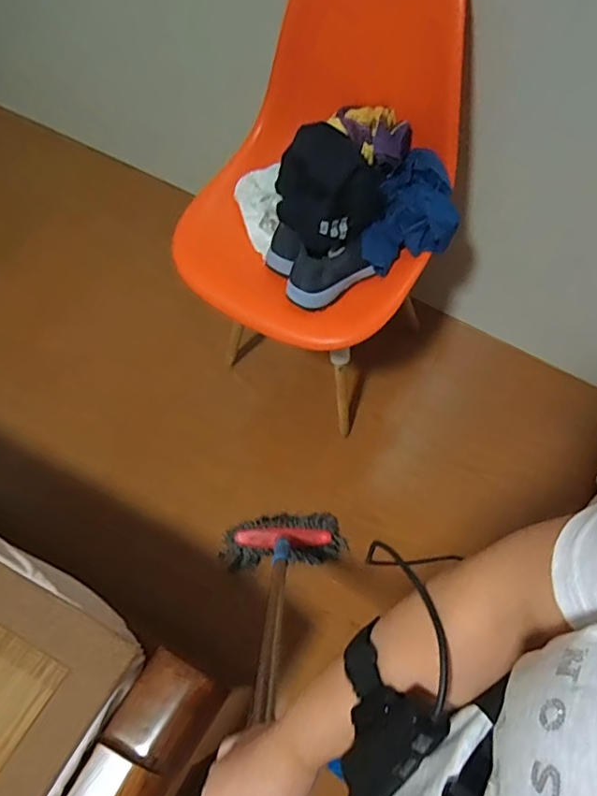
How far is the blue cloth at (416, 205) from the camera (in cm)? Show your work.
Endpoints: (433, 152), (381, 276)
True size ≈ 24.6 cm
Size in the image = sqrt((433 - 381)^2 + (276 - 152)^2) = 134 px
Focal length ≈ 540 px
Depth = focal length * true size / size in the image = 540 * 24.6 / 134 = 99.1 cm
